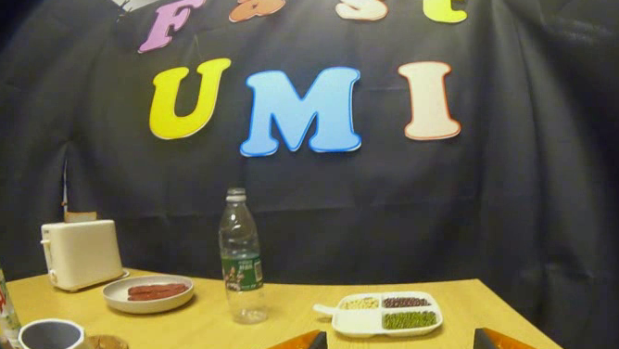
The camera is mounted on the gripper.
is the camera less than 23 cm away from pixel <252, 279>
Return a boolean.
False
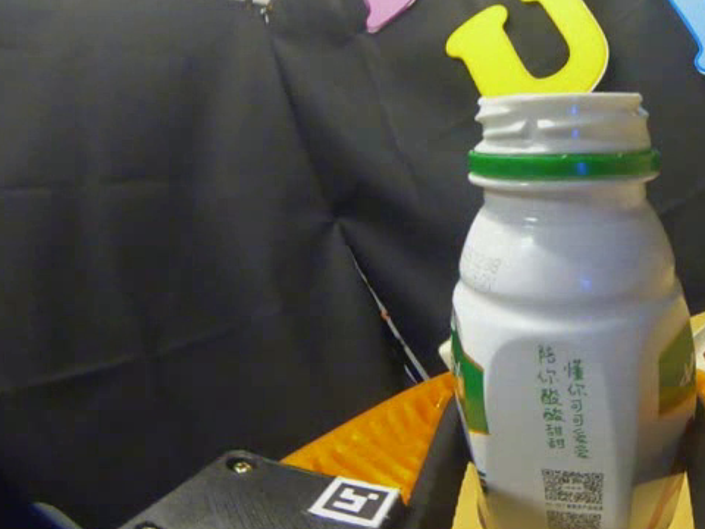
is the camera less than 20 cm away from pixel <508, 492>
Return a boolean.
True
